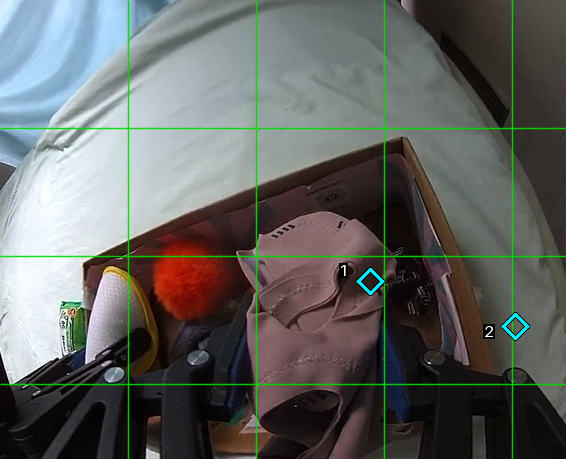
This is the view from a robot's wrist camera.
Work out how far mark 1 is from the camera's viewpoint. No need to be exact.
That's 11 centimeters.

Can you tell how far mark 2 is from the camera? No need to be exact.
Mark 2 sits about 17 centimeters away.

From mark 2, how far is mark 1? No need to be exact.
Looks like 17 centimeters.

